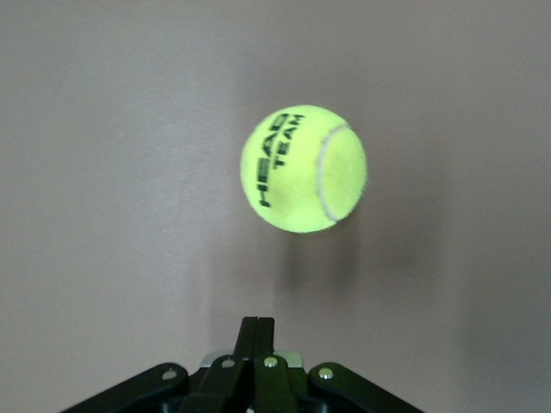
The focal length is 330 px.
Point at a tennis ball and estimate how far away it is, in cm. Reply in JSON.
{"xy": [303, 157], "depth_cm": 15.1}
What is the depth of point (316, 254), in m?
0.211
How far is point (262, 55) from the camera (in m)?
0.201
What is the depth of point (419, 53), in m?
0.203
